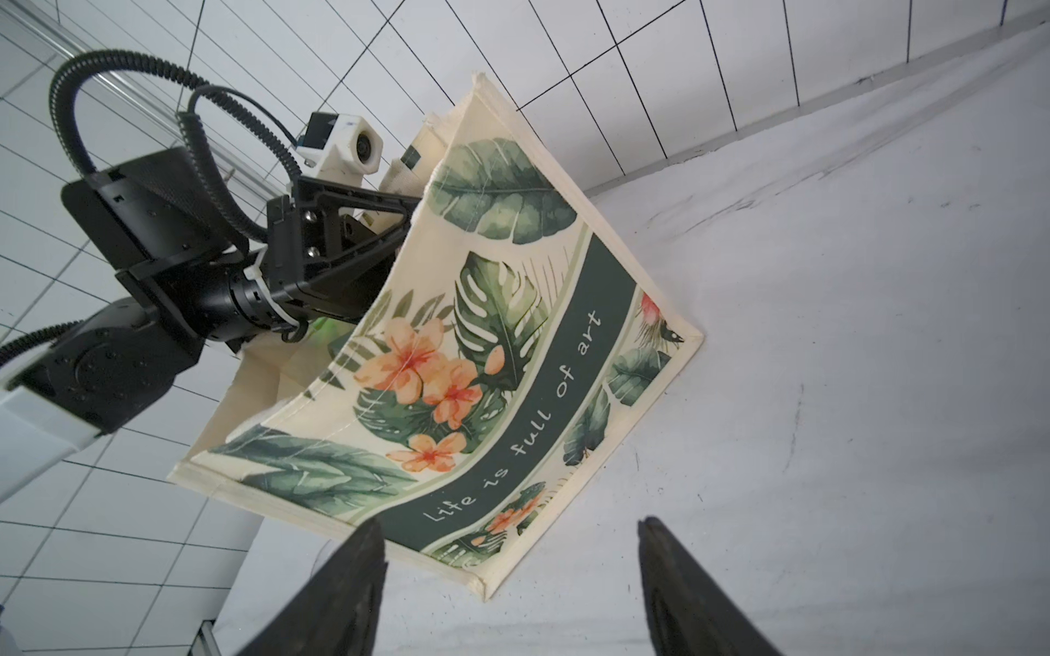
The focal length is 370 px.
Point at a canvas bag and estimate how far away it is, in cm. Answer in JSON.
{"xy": [519, 343], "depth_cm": 23.5}
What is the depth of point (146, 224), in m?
0.225
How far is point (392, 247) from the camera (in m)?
0.217
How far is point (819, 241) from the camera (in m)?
0.299
